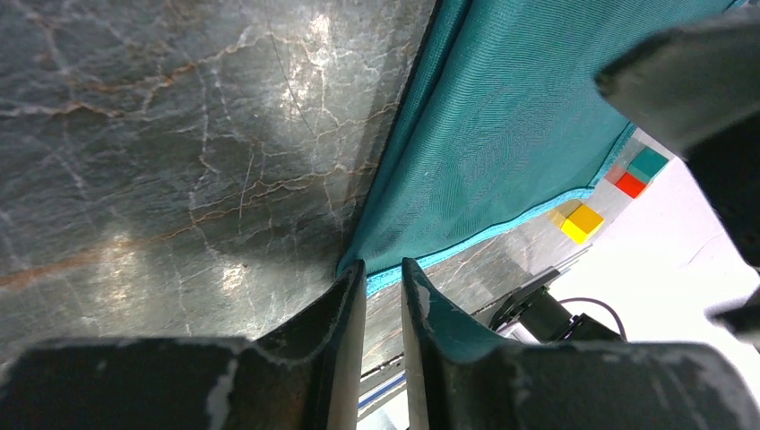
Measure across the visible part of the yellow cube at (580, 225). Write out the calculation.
True size: about 3.3 cm
Edges: (569, 236), (594, 212)
Apparent size = sqrt((594 - 569)^2 + (236 - 212)^2) = 35 px
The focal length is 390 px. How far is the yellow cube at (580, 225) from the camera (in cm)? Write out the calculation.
Depth = focal length * true size / apparent size = 390 * 3.3 / 35 = 36.8 cm
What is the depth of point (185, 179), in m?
0.08
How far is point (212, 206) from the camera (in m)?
0.09
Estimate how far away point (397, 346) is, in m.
0.29
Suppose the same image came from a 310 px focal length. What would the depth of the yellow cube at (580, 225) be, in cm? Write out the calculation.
Depth = focal length * true size / apparent size = 310 * 3.3 / 35 = 29.2 cm
